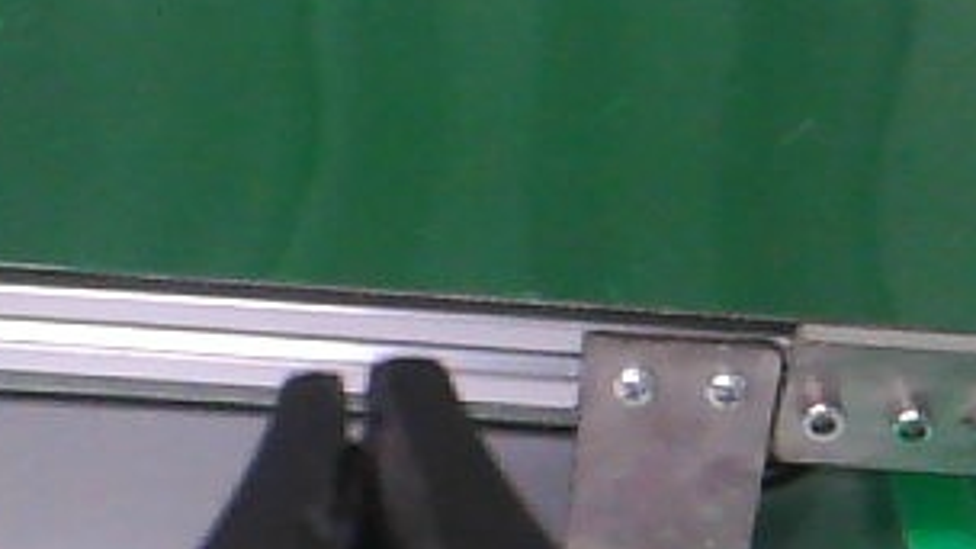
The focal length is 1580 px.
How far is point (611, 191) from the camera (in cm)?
30.2
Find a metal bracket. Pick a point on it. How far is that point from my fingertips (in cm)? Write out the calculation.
Where the fingertips would meet: at (393, 490), depth ≈ 11.7 cm
Metal bracket: at (672, 406), depth ≈ 27.6 cm
Ahead = object depth - fingertip depth = 27.6 - 11.7 = 15.9 cm
Right of the fingertips ≈ 5.3 cm
Down from the fingertips ≈ 2.9 cm
Straight-line distance = √(ahead² + right² + down²) = √(15.9² + 5.3² + 2.9²) = 17.0 cm
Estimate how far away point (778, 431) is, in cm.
27.5
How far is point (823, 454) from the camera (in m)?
0.274
